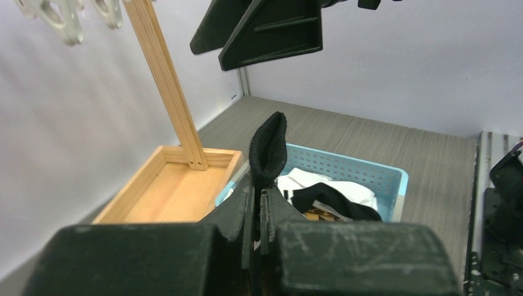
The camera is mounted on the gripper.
Query: How does the white clip located at (113,23) compare with the basket located at (383,178) in distance from the camera? Answer closer or farther.
Result: closer
Query: How should the gripper move sideways to get away from the white clip located at (113,23): to the left or to the right?
Result: right
Query: To get to the basket located at (383,178), must the white clip located at (113,23) move right or left in the picture?
Result: right
